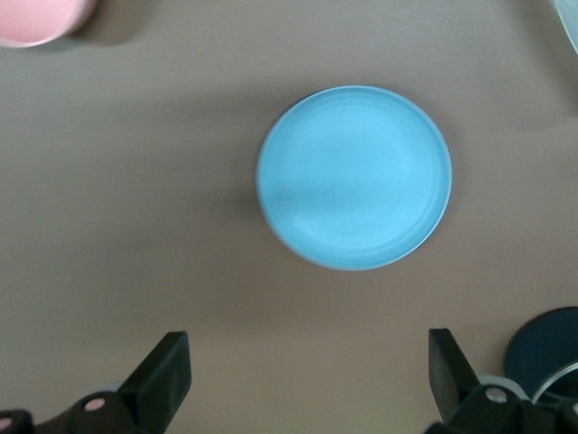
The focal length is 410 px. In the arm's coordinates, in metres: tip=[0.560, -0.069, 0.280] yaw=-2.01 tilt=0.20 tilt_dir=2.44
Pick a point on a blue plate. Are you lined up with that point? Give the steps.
Blue plate: at (355, 178)
Where the gripper would land: (338, 160)
Offset right in the picture ~ 0.019 m
Offset up in the picture ~ -0.019 m
Picture right, in the arm's axes = (cos(yaw), sin(yaw)) = (cos(-2.01), sin(-2.01)) = (-0.425, -0.905)
Picture up, in the arm's axes = (-sin(yaw), cos(yaw)) = (0.905, -0.425)
Move = offset right * picture right + offset up * picture up = 0.019 * (-0.425, -0.905) + (-0.019) * (0.905, -0.425) = (-0.025, -0.009) m
Goal = tip + move = (0.560, -0.069) + (-0.025, -0.009) = (0.535, -0.078) m
Length of the move = sqrt((-0.025)**2 + (-0.009)**2) = 0.027 m
Lined up (within 0.02 m)? 0.027 >= 0.02, so no
